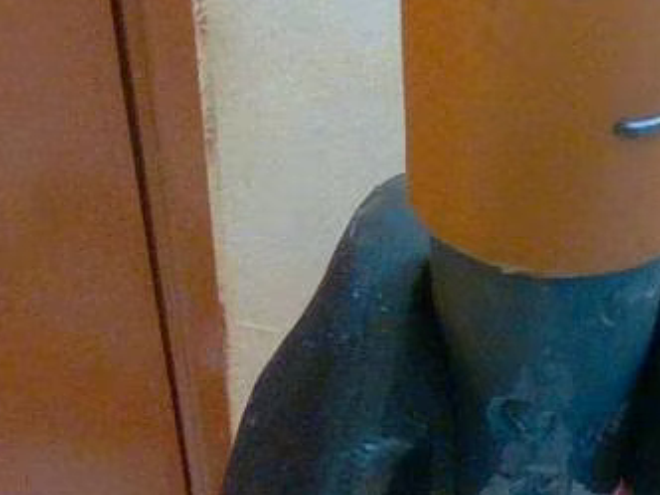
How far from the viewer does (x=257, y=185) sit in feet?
1.770

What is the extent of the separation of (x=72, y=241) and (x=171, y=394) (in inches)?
6.76

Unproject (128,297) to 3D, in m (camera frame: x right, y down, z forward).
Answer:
(-0.123, 0.030, 0.535)

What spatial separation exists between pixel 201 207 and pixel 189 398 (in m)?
0.175

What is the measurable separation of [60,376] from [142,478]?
0.149 m

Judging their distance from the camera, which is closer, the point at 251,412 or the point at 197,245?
the point at 251,412

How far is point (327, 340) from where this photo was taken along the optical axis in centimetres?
6.8

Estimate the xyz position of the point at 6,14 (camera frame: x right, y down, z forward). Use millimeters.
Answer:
(-146, -107, 388)

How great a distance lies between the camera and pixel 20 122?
42.5 cm

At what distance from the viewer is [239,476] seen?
6.5cm

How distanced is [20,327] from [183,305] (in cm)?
9.9

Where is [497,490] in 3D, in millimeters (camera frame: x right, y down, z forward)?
(16, 23, 77)

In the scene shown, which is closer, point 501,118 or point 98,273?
point 501,118

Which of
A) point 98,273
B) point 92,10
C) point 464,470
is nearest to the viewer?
point 464,470

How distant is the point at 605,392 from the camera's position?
0.066 m

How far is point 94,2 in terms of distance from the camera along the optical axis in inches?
15.92

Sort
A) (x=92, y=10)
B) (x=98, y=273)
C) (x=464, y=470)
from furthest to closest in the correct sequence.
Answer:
(x=98, y=273), (x=92, y=10), (x=464, y=470)

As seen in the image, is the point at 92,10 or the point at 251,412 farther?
the point at 92,10

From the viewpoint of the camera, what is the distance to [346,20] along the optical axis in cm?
49.7

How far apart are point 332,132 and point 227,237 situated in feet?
0.322

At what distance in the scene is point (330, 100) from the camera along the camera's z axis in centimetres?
53.0

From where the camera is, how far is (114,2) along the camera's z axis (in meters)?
0.411
